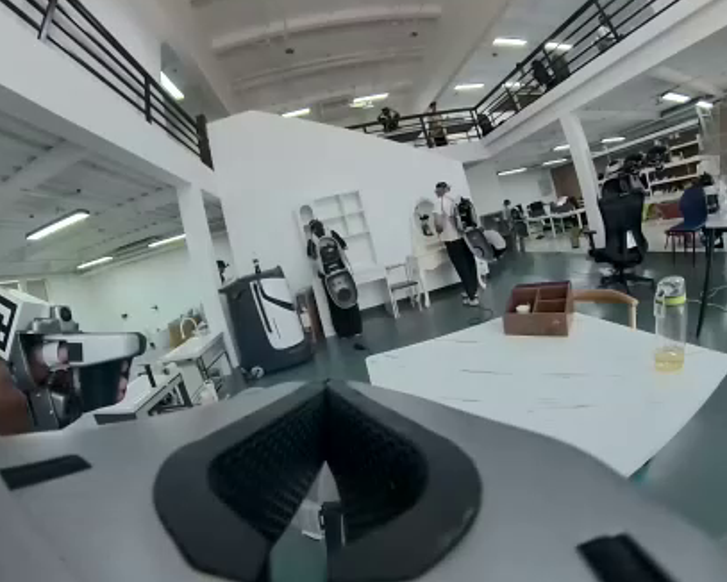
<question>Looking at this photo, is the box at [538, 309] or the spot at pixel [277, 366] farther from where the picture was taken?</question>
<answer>the spot at pixel [277, 366]</answer>
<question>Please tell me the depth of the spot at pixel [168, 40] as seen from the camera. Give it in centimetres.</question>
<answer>230.5 centimetres</answer>
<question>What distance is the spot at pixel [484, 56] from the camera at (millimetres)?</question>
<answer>5758 millimetres</answer>
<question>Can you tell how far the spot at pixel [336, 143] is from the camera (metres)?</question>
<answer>3.657 metres</answer>
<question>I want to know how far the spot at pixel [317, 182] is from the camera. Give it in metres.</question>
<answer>3.688 metres</answer>
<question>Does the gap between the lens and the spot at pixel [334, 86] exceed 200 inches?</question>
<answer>yes</answer>
